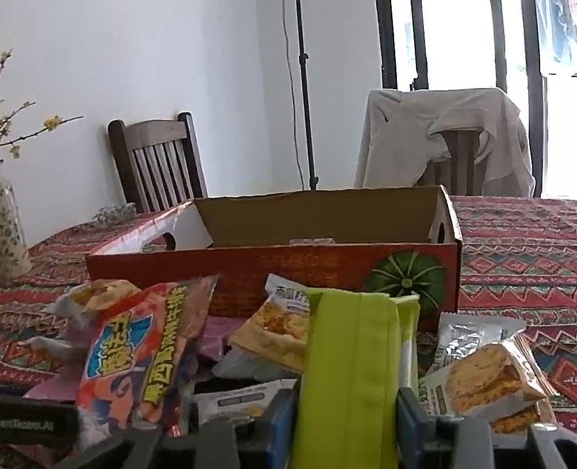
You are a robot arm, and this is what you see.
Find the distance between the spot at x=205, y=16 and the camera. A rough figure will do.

1.49 m

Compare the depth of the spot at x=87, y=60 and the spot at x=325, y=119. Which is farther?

The spot at x=325, y=119

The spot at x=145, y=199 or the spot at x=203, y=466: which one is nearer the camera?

The spot at x=203, y=466

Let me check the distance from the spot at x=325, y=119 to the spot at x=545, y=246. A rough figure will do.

1.66 m

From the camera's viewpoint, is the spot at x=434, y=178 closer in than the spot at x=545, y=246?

Nope

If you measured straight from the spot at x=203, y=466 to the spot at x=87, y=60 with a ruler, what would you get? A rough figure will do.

1.11 m

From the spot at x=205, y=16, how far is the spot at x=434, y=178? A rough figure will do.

1.06 m

